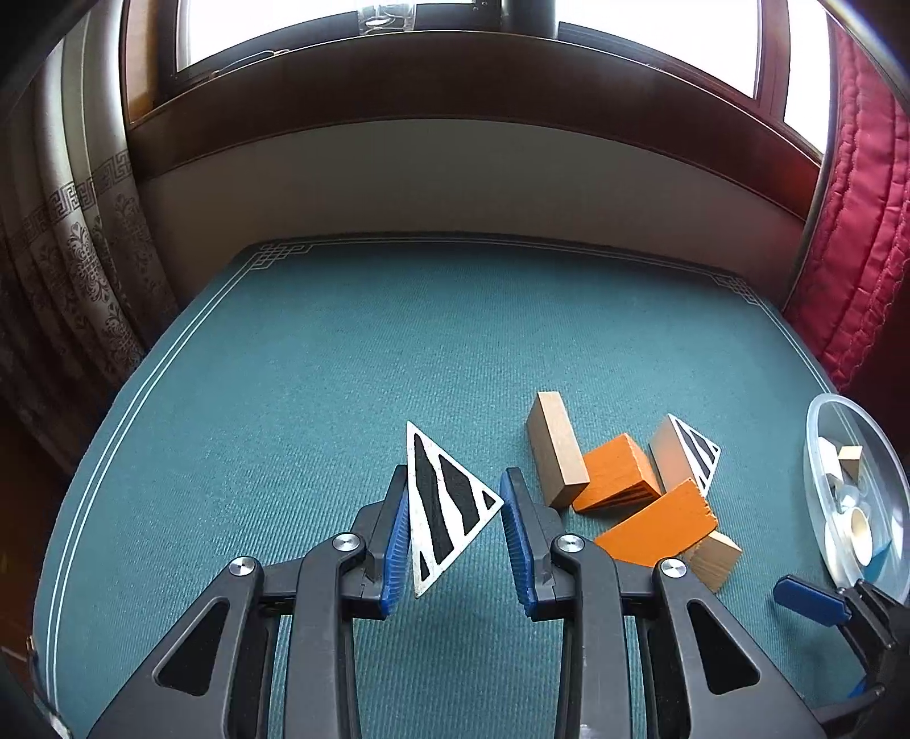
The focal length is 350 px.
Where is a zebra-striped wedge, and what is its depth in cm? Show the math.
Pixel: (446, 506)
Opposite edges: (409, 509), (502, 506)
Apparent span = √((502 - 409)² + (509 - 506)²) = 93 px
True span ≈ 2.8 cm
Distance from the camera = focal length × true span / apparent span = 350 × 2.8 / 93 = 10.5 cm
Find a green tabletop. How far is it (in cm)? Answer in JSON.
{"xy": [341, 353], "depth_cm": 25.3}
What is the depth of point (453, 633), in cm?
12.6
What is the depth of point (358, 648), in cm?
11.8
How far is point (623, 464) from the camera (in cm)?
16.1
